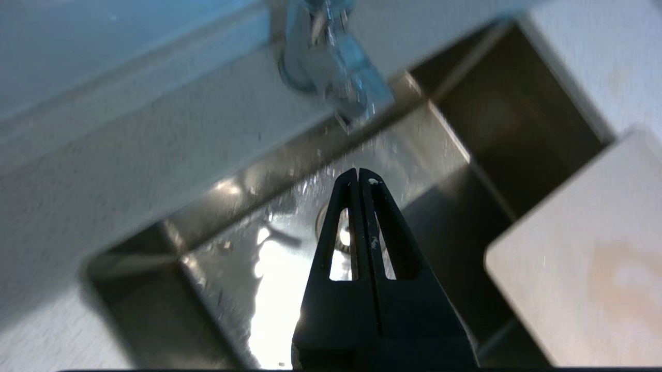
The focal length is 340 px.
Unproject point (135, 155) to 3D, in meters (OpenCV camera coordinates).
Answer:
(-0.190, -0.033, 0.321)

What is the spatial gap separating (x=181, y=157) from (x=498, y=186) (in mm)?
496

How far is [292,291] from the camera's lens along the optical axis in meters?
0.542

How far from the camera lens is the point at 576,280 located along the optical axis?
1.129 feet

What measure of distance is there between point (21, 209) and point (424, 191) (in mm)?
516

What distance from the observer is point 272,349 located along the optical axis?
52.8cm

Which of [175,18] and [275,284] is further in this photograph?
[275,284]

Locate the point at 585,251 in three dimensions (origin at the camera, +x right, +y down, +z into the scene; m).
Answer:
(0.267, 0.065, 0.354)

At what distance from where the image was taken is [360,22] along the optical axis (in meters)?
0.399

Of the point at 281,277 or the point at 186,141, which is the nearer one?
the point at 186,141

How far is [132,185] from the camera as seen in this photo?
0.316 m

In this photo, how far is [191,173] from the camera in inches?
12.98

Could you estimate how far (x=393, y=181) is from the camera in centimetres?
57.3

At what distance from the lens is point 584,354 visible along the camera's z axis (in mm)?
324

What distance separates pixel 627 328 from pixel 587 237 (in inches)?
3.84

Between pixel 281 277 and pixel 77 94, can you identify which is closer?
pixel 77 94

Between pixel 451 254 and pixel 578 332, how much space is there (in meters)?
0.238
